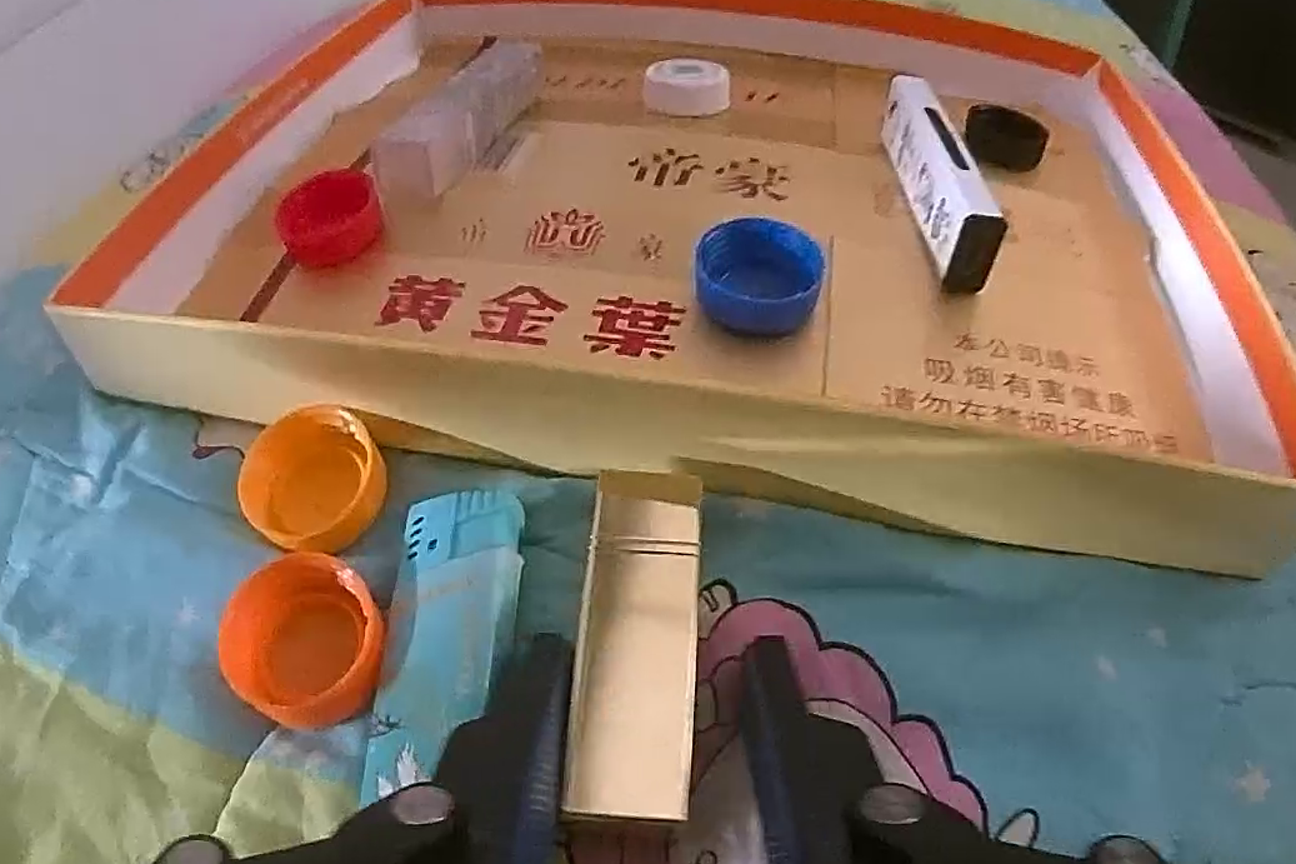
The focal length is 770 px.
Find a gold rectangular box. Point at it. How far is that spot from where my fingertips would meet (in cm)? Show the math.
Where the fingertips would meet: pixel (670, 670), depth: about 12.9 cm
Gold rectangular box: pixel (633, 663), depth: about 11.3 cm
Ahead = object depth - fingertip depth = 11.3 - 12.9 = -1.6 cm
Right of the fingertips: about -0.6 cm
Down from the fingertips: about -0.6 cm
Total distance = sqrt(ahead^2 + right^2 + down^2) = sqrt((-1.6)^2 + (-0.6)^2 + (-0.6)^2) = 1.8 cm
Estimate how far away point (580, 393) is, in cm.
13.2
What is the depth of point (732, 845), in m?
0.109
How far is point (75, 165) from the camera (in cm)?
23.6
